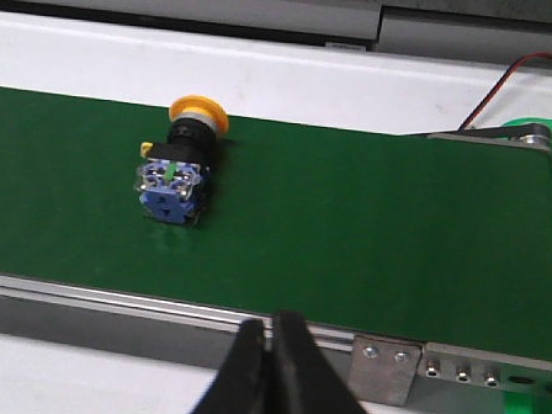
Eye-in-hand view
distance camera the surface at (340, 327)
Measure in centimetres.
approximately 30.6 centimetres
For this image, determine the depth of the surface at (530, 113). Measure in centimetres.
approximately 50.5 centimetres
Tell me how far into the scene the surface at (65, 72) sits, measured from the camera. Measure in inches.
approximately 21.3 inches
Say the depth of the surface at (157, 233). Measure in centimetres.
approximately 34.3 centimetres
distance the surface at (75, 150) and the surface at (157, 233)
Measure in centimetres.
approximately 8.8 centimetres
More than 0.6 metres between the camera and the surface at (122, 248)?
no
